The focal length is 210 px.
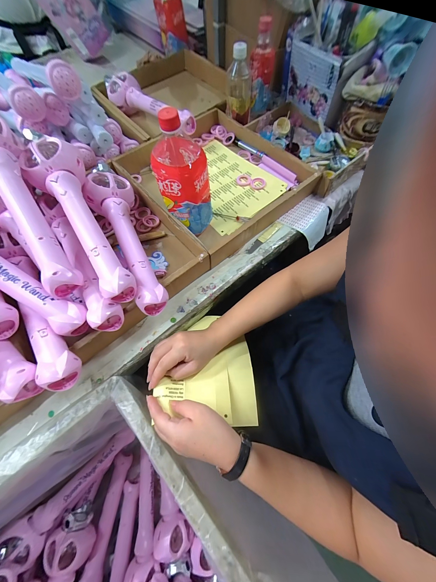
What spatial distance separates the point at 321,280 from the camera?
13.36 inches

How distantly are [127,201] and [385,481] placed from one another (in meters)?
0.557

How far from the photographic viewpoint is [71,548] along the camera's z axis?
1.557ft

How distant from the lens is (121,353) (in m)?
0.381

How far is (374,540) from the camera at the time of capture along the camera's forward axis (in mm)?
219

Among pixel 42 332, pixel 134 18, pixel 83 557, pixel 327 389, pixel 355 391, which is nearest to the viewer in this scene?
pixel 355 391

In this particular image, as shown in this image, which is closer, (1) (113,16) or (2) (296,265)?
(2) (296,265)

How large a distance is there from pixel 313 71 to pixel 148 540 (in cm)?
122.4

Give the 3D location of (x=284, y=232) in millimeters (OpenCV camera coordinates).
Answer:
(156, -137, 492)

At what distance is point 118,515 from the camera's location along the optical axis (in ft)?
1.882

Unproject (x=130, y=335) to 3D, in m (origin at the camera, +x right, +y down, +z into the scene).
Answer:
(-0.164, 0.083, 0.395)

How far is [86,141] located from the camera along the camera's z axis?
49.4 centimetres

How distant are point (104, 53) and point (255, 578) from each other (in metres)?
1.540

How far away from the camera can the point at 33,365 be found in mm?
288

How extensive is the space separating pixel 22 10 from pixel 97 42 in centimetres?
27.1

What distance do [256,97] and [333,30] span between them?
211 mm

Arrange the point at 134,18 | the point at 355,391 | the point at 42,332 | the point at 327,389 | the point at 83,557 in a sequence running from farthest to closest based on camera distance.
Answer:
the point at 134,18
the point at 83,557
the point at 42,332
the point at 327,389
the point at 355,391

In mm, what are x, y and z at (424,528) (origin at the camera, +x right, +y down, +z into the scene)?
(143, 164, 146)

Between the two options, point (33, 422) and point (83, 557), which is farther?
point (83, 557)

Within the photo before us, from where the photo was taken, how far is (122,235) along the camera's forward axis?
0.394 meters

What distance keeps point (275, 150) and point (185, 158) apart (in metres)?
0.284

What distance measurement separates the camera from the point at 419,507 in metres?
0.152

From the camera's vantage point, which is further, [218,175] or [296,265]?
[218,175]
